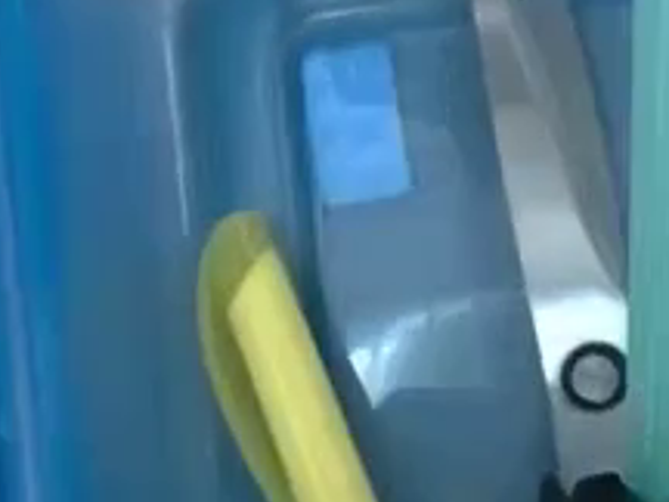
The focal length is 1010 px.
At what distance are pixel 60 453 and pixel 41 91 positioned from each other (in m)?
0.061

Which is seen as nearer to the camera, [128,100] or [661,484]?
[661,484]

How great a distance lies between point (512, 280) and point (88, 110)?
0.255ft

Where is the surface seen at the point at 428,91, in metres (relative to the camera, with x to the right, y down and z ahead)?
(0.017, -0.027, 0.173)

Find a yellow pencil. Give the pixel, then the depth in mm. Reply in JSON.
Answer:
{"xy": [298, 460], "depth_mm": 157}

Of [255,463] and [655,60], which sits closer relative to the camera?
[655,60]

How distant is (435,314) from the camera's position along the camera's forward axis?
0.556 feet

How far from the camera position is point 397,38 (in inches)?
6.92

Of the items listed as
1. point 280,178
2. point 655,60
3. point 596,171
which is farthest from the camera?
point 280,178

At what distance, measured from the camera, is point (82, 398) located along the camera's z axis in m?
0.181

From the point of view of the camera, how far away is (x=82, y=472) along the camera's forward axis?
0.180m

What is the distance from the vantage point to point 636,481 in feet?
0.307

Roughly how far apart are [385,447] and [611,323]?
0.145ft

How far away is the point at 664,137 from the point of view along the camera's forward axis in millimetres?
90

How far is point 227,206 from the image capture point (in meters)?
0.182

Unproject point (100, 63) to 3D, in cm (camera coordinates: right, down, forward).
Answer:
(-3.8, -3.1, 18.6)

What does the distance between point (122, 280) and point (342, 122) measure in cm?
4.7

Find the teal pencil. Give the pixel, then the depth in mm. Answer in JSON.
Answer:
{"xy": [661, 159], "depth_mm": 90}

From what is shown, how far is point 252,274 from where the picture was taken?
0.545 ft
